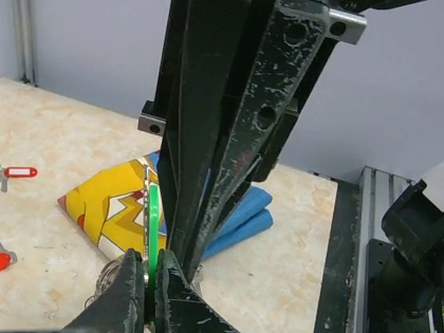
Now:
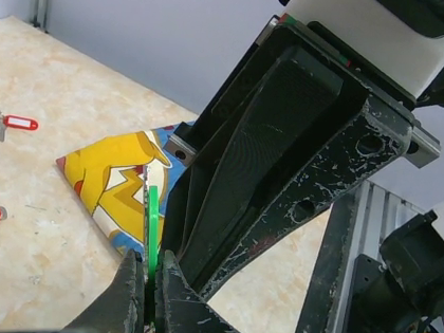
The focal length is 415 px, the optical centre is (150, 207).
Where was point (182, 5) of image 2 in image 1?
[155, 37]
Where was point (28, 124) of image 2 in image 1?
[27, 172]
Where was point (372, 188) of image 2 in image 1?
[374, 174]
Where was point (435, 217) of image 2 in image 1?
[424, 185]
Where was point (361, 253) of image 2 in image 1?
[371, 238]
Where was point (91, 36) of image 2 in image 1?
[78, 81]
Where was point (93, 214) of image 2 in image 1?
[98, 244]
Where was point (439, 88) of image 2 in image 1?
moved
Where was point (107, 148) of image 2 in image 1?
[103, 180]
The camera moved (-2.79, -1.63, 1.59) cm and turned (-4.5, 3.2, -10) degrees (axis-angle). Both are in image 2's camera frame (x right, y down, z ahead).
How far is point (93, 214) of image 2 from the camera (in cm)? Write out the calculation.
In image 1: (98, 244)
Lens distortion: small
Corrected for the turn = (98, 244) rotated by (4.5, -3.2, 10) degrees = (72, 200)
Parallax in x = 72 - 93 = -21 px
Pixels from centre = 72 - 150 = -78 px
Depth = (focal length * move right - pixels from centre * move ahead) / parallax = (415 * (-2.79) - (-78) * 1.59) / (-21) = (-1157.85 - (-124.02)) / (-21) = -1033.83 / (-21) = 49.2 cm
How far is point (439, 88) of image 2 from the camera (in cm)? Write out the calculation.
In image 1: it moved, so can't triangulate
Depth by eye ~ 19.9 cm
